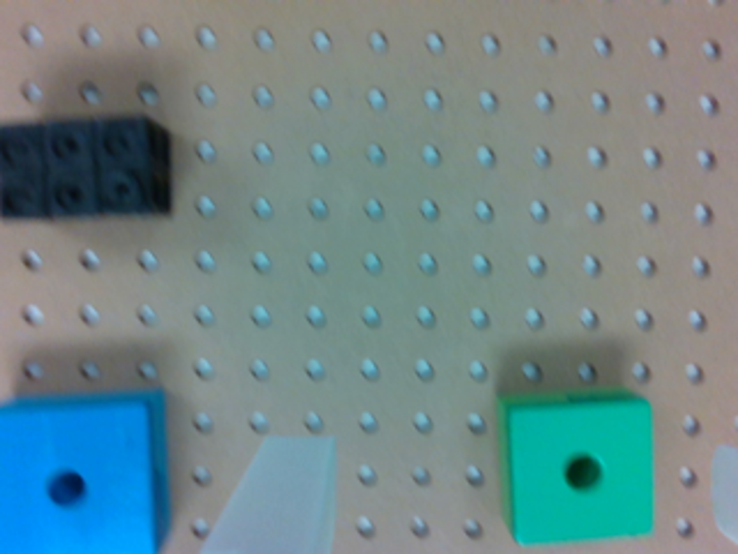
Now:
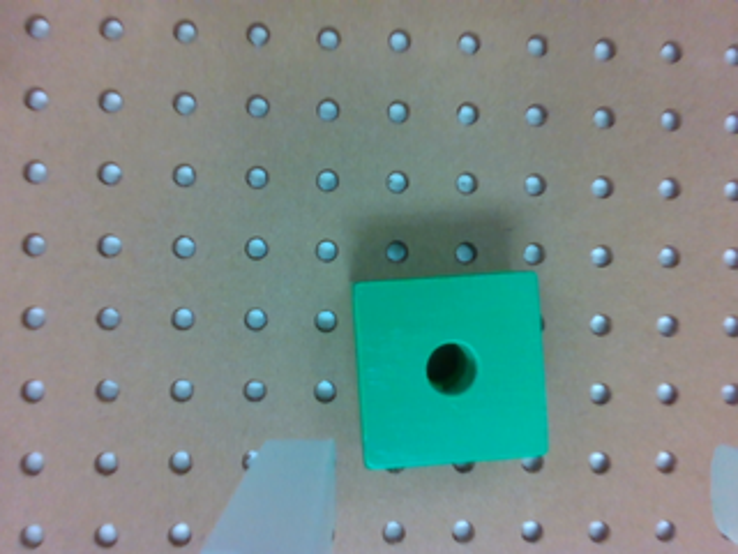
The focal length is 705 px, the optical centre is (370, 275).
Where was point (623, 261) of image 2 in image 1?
[712, 379]
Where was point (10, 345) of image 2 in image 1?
[244, 442]
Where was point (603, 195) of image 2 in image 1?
[698, 327]
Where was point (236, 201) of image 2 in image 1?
[409, 335]
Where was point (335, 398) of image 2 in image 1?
[483, 482]
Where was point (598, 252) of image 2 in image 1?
[691, 368]
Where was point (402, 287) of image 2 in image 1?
[547, 417]
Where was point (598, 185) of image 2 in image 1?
[694, 319]
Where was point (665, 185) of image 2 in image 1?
out of view
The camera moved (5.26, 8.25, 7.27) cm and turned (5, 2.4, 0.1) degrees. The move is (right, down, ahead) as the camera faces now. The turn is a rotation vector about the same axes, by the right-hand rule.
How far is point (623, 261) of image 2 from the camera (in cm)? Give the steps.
Same point in image 1: (712, 379)
Lens distortion: small
Corrected for the turn = (712, 379) rotated by (-5, -2.4, -0.1) degrees = (682, 440)
Shift in y = 440 - 261 = 179 px
Pixels from centre = 440 - 275 = 165 px
Depth = (focal length · move down - pixels from centre · move ahead) / shift = (705 · 8.25 - 165 · 7.27) / 179 = (5816.25 - 1199.55) / 179 = 4616.7 / 179 = 25.8 cm
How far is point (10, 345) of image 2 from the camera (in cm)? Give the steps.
Same point in image 1: (244, 442)
Lens distortion: small
Corrected for the turn = (244, 442) rotated by (-5, -2.4, -0.1) degrees = (210, 511)
Shift in x = 210 - 10 = 200 px
Pixels from centre = 210 - 370 = -160 px
Depth = (focal length · move right - pixels from centre · move ahead) / shift = (705 · 5.26 - (-160) · 7.27) / 200 = (3708.3 - (-1163.2)) / 200 = 4871.5 / 200 = 24.4 cm
